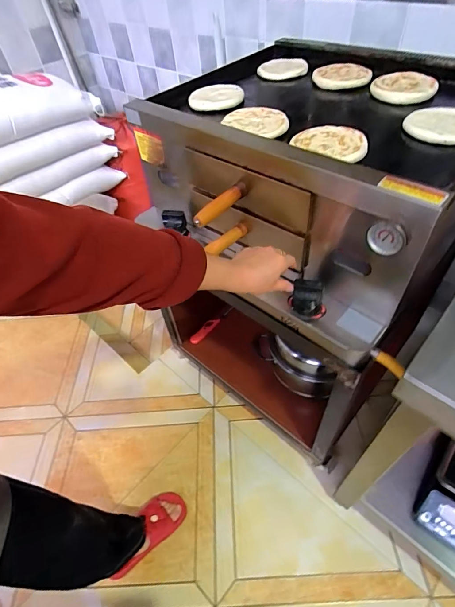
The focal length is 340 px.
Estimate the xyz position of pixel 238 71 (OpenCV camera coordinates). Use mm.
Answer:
(30, -618, 920)

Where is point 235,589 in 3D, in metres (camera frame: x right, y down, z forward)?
(0.022, 0.750, 0.881)

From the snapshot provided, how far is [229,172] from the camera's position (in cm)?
63.2

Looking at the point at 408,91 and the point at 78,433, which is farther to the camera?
the point at 78,433

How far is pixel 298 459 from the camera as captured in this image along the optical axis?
1.064 metres

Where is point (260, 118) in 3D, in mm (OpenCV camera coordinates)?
(65, -367, 685)

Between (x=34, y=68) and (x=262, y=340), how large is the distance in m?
1.615

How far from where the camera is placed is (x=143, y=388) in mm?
1294

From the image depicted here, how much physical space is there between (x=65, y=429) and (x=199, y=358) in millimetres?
534

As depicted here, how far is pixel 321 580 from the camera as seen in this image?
0.882m

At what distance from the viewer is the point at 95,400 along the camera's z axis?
1.269m

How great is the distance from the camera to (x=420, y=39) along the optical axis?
2.796 ft

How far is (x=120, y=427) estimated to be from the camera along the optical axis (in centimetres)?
119.6

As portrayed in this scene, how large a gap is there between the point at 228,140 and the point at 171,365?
935 millimetres

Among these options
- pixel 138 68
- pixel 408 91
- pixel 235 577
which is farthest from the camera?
pixel 138 68

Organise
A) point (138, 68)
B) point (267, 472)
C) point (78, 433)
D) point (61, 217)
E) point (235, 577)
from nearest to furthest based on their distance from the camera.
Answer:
point (61, 217)
point (235, 577)
point (267, 472)
point (78, 433)
point (138, 68)

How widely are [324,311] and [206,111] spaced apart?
507mm

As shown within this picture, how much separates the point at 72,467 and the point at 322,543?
0.800 m

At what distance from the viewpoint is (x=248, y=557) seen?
92.4 cm

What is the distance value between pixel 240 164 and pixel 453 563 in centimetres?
97.9

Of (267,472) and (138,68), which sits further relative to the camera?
(138,68)

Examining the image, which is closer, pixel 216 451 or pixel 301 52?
pixel 301 52

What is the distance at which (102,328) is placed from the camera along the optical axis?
1.582 meters
